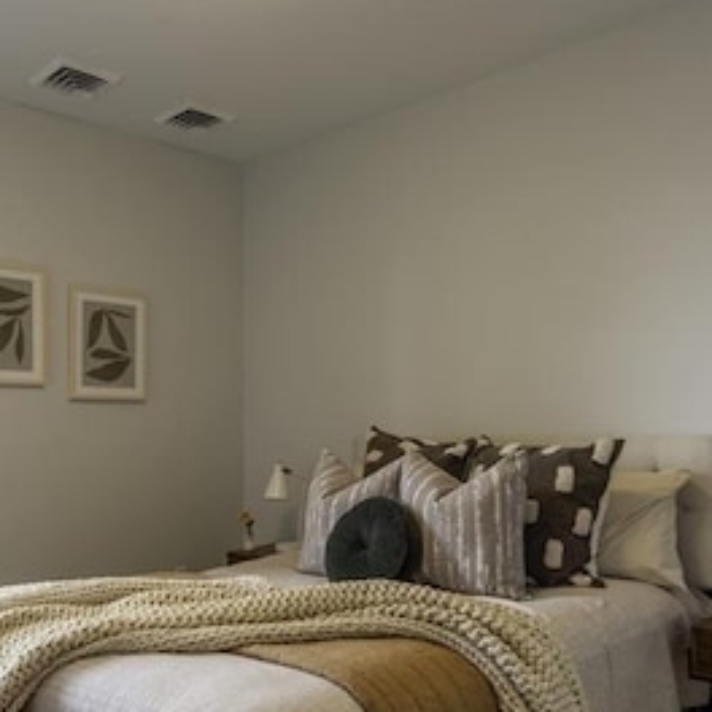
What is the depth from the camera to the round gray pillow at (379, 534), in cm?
249.8
